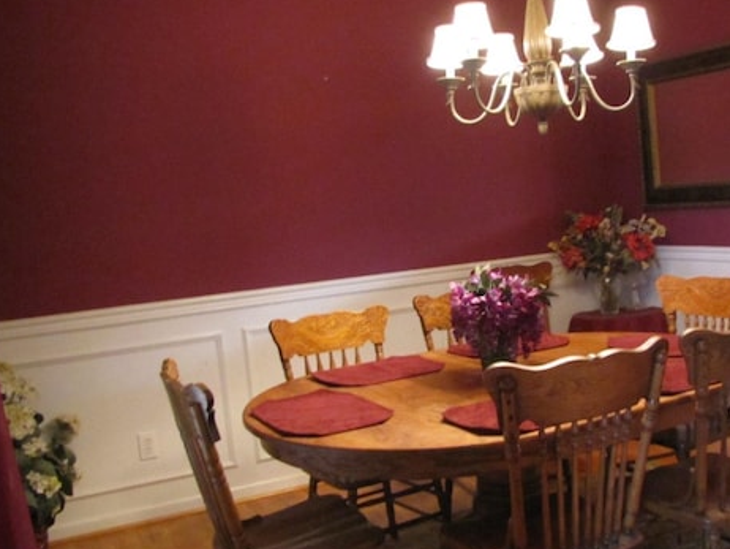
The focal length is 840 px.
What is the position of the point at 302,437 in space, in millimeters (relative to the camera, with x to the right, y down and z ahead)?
(-162, 425, 2194)

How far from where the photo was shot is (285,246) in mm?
3967

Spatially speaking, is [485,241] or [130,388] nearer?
[130,388]

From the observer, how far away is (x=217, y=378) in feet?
12.7

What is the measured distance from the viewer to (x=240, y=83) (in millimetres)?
3848

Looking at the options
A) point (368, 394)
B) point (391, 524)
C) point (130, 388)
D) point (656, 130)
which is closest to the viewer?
point (368, 394)

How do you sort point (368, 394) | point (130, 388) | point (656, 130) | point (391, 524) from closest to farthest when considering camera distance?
1. point (368, 394)
2. point (391, 524)
3. point (130, 388)
4. point (656, 130)

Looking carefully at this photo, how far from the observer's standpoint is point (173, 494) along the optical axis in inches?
150

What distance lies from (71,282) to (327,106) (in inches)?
55.2

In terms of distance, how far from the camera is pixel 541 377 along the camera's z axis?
1.81 metres

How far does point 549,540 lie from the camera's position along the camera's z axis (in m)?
1.93

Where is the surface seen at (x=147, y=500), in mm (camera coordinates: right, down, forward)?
(-959, 1001, 3760)

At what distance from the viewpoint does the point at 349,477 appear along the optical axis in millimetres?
2104

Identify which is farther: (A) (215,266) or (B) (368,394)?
(A) (215,266)

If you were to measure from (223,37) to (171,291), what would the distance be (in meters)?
1.16

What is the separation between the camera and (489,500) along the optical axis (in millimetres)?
2754

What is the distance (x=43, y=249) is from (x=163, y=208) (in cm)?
51

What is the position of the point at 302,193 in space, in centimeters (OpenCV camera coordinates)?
(-29, -38, 398)

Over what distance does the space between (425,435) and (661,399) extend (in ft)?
2.06

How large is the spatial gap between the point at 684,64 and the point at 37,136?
3.05m

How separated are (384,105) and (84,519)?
7.67 ft

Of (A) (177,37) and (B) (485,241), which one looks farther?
(B) (485,241)

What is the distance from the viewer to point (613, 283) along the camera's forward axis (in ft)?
14.0
